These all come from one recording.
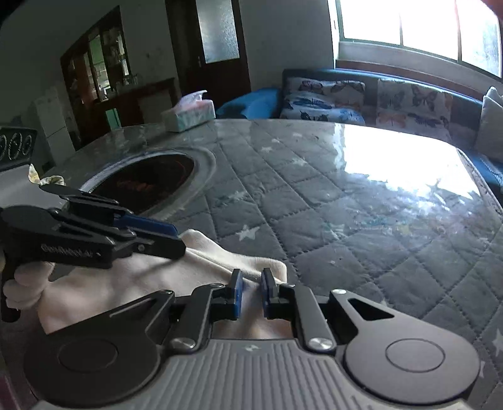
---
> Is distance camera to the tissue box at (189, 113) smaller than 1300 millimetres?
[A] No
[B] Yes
[B]
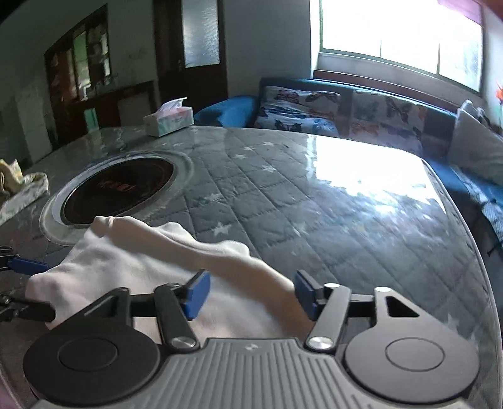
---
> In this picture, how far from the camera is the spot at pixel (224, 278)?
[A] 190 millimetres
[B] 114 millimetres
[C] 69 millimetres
[A]
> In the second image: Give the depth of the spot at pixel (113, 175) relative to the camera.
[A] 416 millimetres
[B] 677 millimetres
[A]
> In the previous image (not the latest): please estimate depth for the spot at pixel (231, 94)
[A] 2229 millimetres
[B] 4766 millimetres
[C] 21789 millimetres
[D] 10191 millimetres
[A]
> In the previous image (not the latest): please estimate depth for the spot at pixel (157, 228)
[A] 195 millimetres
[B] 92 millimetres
[A]
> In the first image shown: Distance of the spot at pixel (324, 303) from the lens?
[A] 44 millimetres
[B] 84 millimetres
[B]
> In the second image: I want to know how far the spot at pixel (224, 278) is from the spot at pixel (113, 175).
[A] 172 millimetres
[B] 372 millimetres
[B]
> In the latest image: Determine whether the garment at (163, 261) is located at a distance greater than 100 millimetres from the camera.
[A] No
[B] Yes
[B]
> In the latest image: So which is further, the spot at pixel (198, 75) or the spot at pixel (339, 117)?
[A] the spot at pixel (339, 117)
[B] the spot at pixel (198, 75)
[B]
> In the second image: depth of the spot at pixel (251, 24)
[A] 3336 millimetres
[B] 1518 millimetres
[B]
